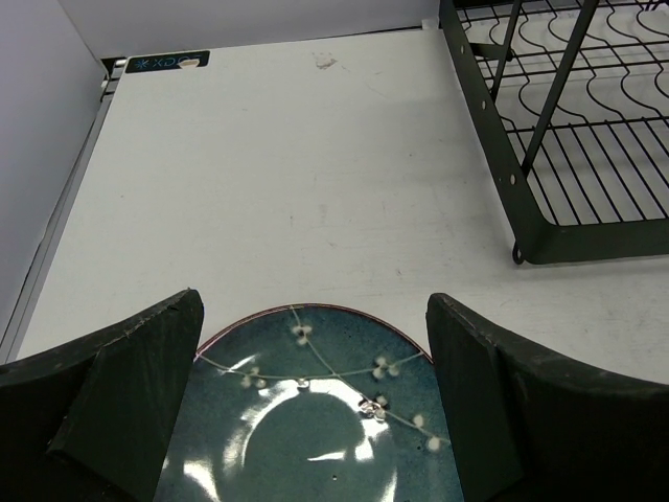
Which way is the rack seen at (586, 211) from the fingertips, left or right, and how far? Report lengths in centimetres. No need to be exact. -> Right by 24 centimetres
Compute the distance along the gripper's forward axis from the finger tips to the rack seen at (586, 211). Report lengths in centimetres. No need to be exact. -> 18 centimetres
